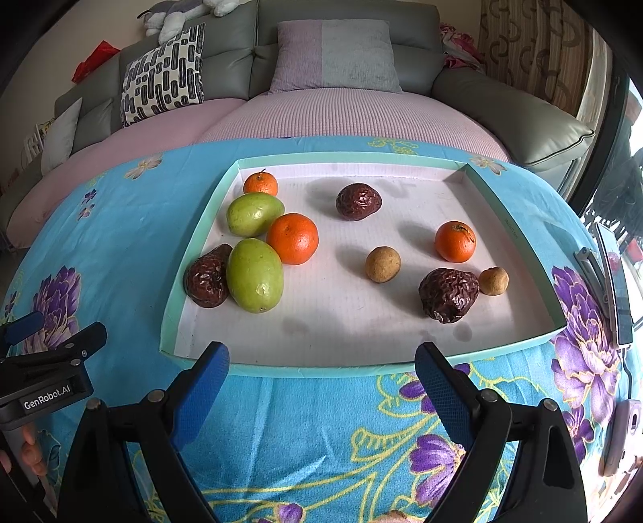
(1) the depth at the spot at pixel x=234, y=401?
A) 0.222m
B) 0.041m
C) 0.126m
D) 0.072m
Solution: C
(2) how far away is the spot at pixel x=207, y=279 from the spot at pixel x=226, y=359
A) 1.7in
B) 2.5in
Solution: B
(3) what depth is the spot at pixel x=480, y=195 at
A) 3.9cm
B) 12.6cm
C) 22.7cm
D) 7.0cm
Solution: C
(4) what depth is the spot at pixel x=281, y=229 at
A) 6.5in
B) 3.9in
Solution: A
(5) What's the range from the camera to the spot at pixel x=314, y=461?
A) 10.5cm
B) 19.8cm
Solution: A
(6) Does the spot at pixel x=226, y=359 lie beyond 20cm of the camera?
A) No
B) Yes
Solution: A
